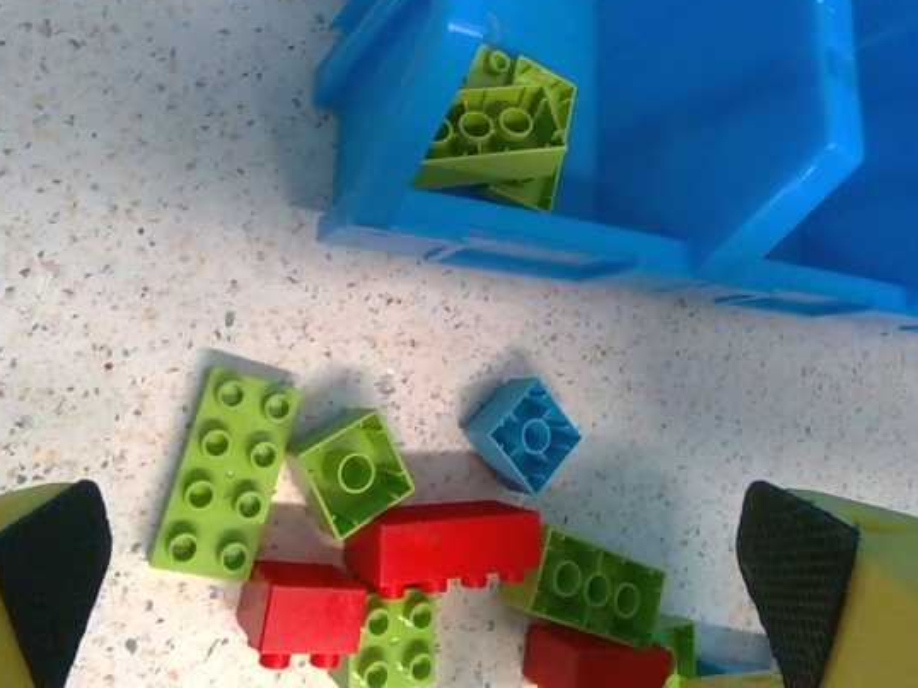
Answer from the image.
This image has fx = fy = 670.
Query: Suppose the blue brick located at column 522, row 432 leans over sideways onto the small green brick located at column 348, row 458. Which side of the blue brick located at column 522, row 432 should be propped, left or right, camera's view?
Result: Left
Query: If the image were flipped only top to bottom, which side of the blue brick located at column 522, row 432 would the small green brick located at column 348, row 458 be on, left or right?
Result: Left
